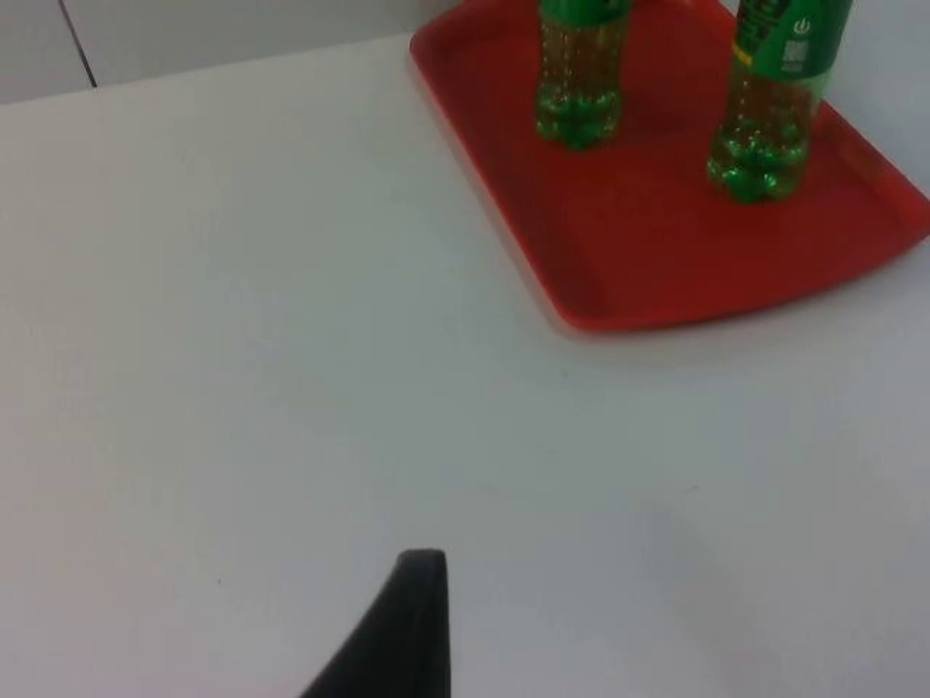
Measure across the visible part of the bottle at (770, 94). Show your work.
Physical size ≈ 5.3 cm
Opposite edges: (730, 84), (818, 106)
Apparent size = sqrt((818 - 730)^2 + (106 - 84)^2) = 91 px
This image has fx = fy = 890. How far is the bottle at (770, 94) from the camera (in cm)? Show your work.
Distance from the camera = focal length * physical size / apparent size = 890 * 5.3 / 91 = 51.8 cm
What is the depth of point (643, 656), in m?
0.40
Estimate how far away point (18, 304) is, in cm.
54.5
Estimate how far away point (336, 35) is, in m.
0.71
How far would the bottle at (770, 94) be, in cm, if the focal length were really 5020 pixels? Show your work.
Distance from the camera = focal length * physical size / apparent size = 5020 * 5.3 / 91 = 292.4 cm
